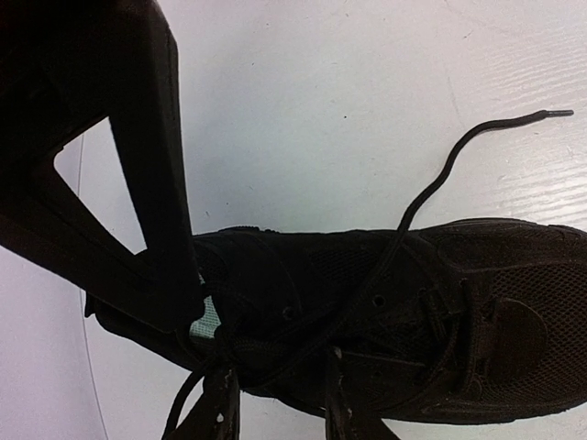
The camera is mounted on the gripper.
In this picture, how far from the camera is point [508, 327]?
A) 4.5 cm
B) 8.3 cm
B
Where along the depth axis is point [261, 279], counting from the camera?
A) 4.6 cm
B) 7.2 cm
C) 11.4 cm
C
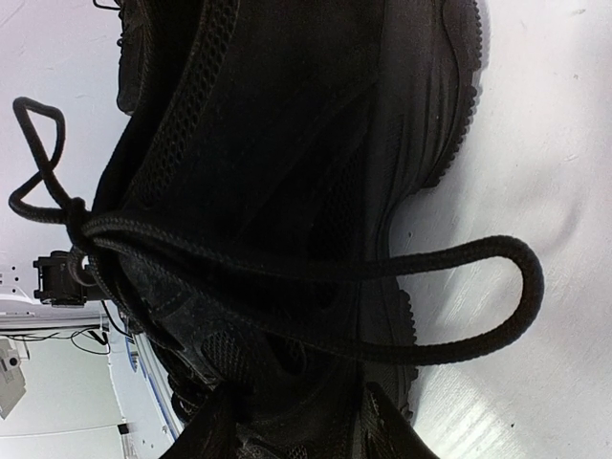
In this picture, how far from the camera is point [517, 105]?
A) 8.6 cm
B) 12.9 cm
A
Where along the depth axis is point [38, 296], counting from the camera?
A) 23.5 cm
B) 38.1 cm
B
